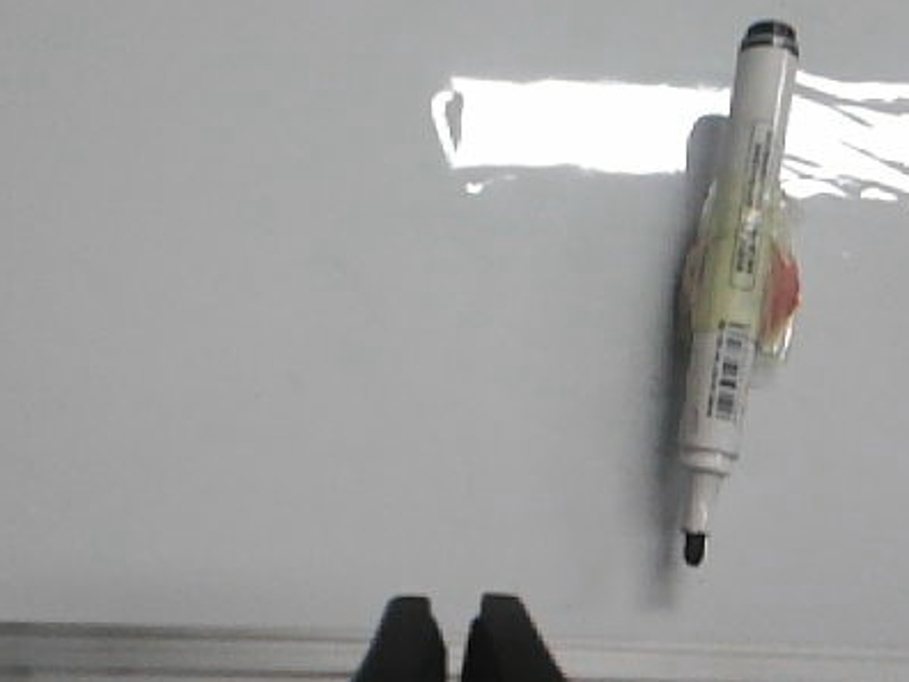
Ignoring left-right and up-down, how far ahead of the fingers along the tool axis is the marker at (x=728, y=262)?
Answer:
0.173 metres
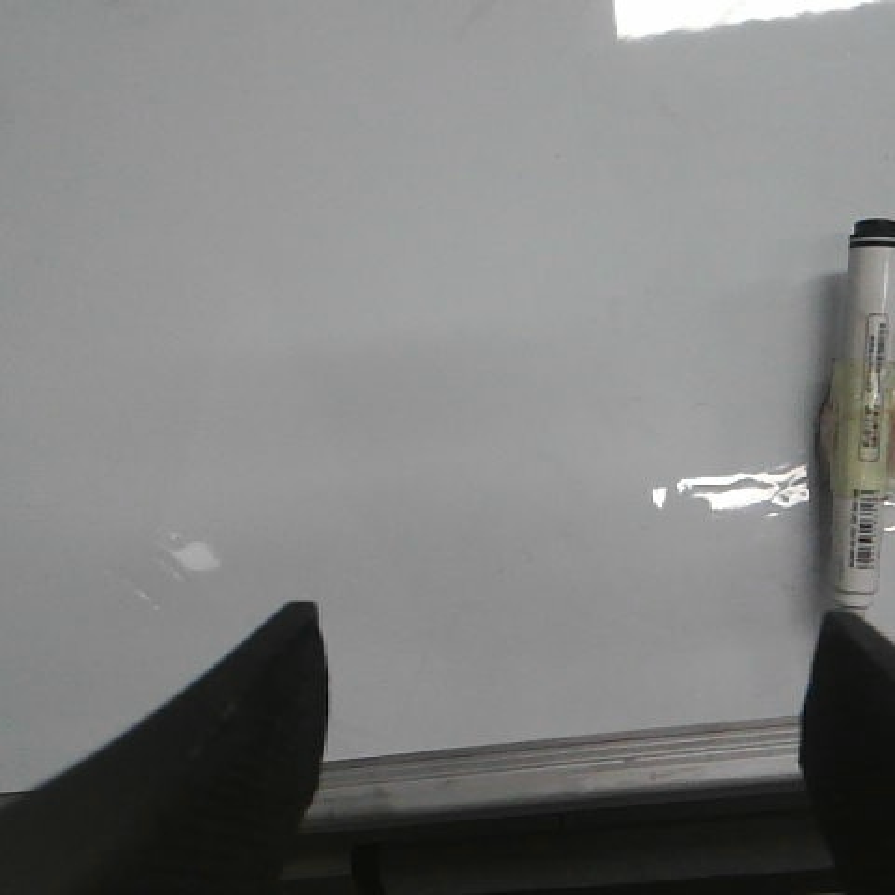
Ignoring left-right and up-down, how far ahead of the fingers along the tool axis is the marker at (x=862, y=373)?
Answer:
0.164 metres
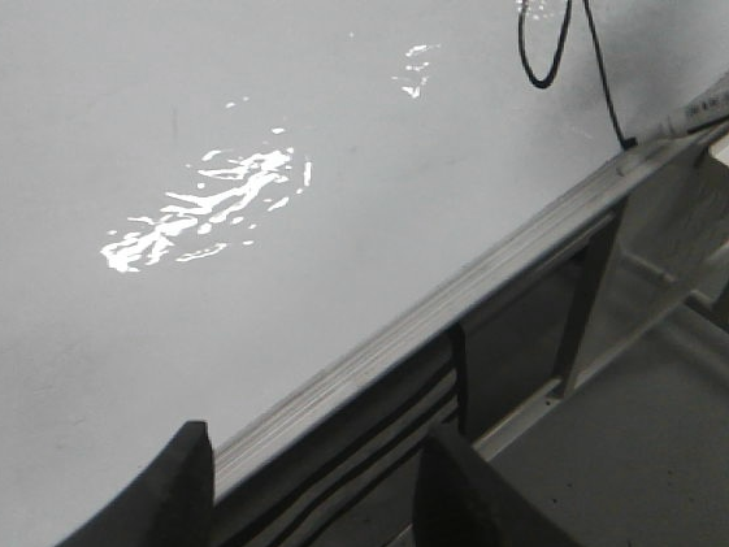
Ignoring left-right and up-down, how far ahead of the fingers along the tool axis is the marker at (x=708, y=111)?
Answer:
0.248 metres
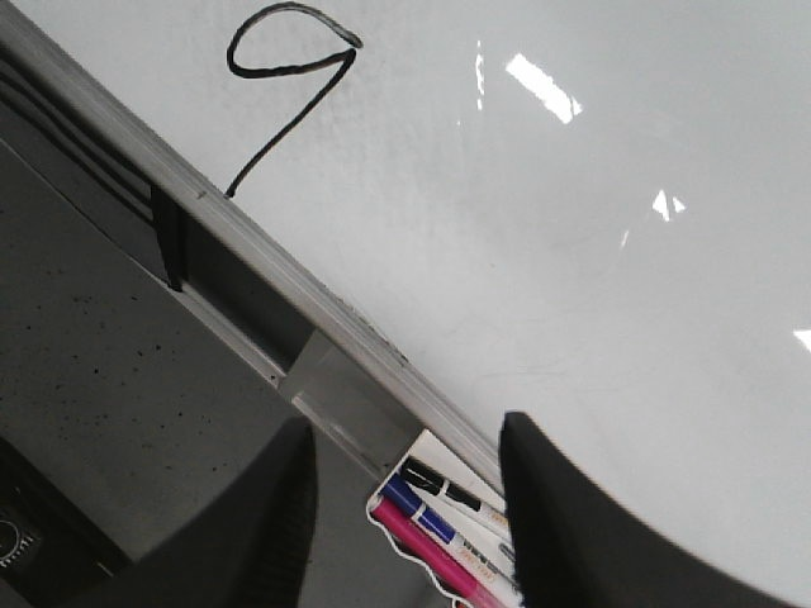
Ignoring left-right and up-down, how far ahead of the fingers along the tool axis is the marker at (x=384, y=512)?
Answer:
0.259 metres
